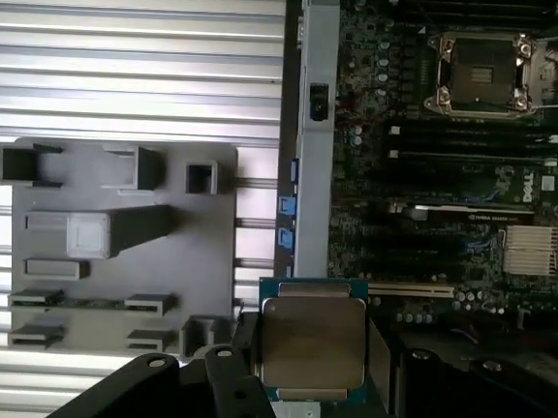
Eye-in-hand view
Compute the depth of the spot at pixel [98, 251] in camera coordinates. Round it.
23 centimetres
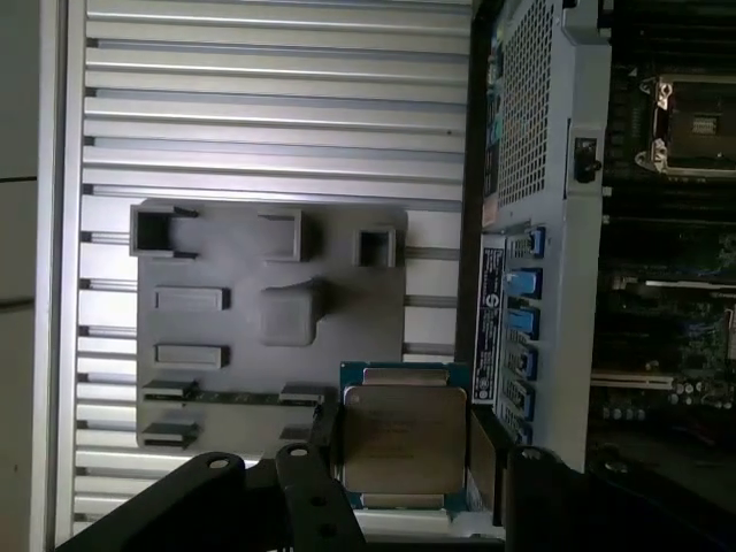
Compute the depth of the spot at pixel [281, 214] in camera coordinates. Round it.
33 centimetres
